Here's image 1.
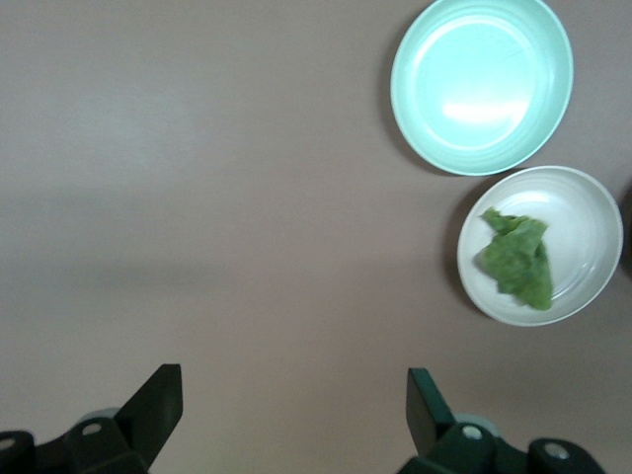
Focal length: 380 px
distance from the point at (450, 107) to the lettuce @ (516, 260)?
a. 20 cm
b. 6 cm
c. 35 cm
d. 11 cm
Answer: a
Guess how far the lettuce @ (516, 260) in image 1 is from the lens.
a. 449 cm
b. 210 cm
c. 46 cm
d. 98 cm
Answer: c
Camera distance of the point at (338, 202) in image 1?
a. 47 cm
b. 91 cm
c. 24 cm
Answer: a
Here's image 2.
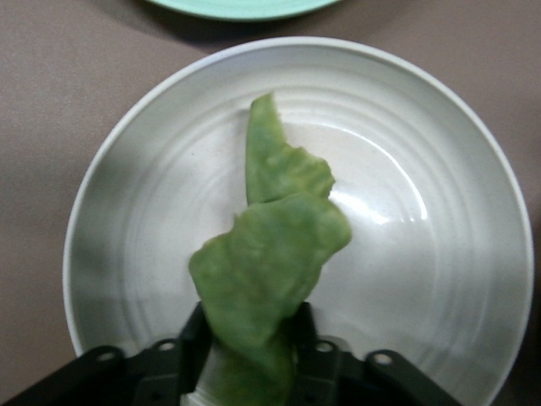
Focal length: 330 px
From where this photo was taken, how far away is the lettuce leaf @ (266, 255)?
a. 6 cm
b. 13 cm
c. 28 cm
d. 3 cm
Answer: b
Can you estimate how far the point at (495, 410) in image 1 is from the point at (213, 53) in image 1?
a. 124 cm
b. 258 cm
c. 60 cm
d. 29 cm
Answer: c
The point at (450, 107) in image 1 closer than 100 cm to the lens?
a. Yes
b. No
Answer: a
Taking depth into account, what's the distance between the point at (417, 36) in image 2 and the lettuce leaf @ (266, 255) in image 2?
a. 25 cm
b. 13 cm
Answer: b
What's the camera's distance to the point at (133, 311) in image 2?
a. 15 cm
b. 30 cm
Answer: a
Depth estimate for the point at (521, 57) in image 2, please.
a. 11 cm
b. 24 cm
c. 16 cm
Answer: c
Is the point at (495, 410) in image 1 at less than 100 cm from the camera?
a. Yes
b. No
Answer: a
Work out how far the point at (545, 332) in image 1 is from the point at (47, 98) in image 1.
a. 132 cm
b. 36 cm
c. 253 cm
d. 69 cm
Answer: d
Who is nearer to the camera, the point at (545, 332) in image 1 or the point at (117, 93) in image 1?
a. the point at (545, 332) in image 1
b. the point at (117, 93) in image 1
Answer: b
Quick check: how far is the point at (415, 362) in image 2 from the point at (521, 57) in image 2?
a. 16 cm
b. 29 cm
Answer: a
